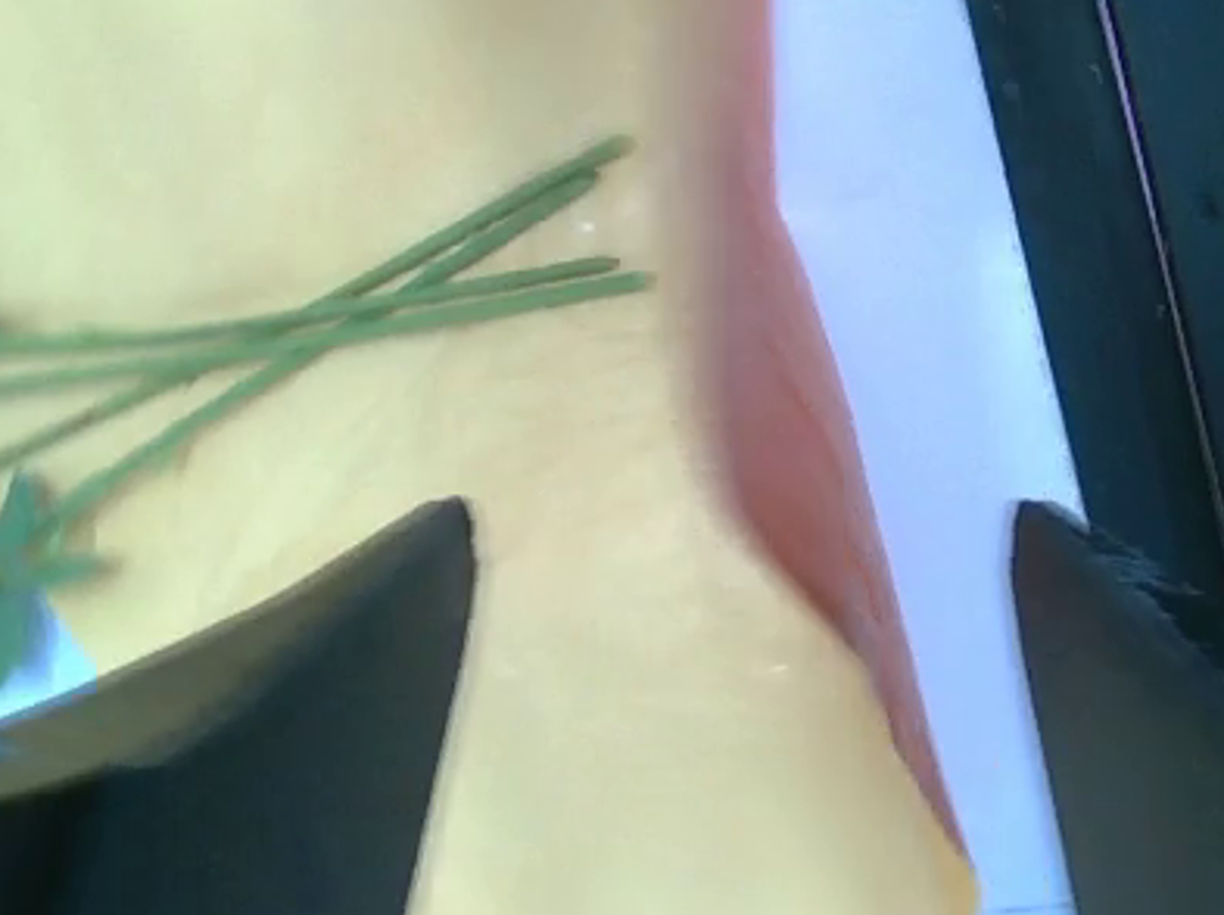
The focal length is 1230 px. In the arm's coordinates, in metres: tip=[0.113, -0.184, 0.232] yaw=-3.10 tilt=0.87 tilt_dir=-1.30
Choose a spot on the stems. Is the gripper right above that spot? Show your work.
Stems: pixel (372, 325)
Spot straight below the gripper: (947, 411)
Gap right in the image: about -0.187 m
Gap up in the image: about 0.027 m
Image right, in the arm's axes = (cos(yaw), sin(yaw)) = (cos(-3.10), sin(-3.10)) = (-0.999, -0.042)
Image up, in the arm's axes = (-sin(yaw), cos(yaw)) = (0.042, -0.999)
Move = gap right * image right + gap up * image up = -0.187 * (-0.999, -0.042) + 0.027 * (0.042, -0.999) = (0.188, -0.019) m
Goal = tip + move = (0.113, -0.184) + (0.188, -0.019) = (0.301, -0.203) m
Length of the move = sqrt(0.188^2 + (-0.019)^2) = 0.189 m
Lined up (within 0.02 m)? 0.189 >= 0.02, so no
